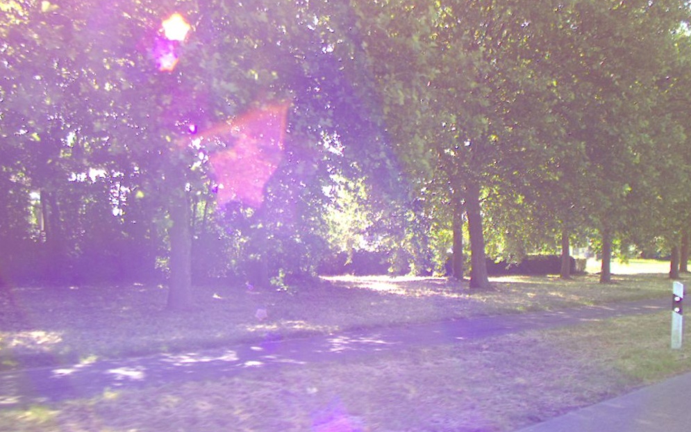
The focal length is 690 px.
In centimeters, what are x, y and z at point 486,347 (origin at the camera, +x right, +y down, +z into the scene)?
(215, 198, 1113)

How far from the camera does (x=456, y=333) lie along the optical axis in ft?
44.8

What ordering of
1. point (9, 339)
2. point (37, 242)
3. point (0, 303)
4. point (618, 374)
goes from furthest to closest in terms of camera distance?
point (37, 242) → point (0, 303) → point (9, 339) → point (618, 374)

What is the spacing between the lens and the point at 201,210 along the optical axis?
35.2m

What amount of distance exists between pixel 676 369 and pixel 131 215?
83.5 feet

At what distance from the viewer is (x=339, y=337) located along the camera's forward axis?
12534 millimetres

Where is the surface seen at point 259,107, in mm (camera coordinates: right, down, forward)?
(-1793, -2142, 14175)

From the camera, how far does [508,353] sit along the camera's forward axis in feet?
33.9

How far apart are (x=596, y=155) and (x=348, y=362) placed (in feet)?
64.2

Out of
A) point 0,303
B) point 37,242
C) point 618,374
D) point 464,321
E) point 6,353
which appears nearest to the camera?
point 618,374

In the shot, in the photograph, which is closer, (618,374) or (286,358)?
(618,374)

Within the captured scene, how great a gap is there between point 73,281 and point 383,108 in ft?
55.0

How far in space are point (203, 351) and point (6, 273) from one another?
60.9ft

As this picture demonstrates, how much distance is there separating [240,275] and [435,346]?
65.5 ft

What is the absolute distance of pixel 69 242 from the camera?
88.2ft

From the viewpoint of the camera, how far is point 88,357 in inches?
376

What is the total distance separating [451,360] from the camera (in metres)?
9.64

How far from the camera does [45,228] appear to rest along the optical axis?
28.0 metres

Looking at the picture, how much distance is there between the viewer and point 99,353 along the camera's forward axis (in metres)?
9.81

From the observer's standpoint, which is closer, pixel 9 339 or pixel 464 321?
pixel 9 339

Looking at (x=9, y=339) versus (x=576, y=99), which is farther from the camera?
(x=576, y=99)

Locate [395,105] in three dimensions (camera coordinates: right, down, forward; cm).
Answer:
(91, -204, 1369)

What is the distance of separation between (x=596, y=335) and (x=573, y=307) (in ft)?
26.1
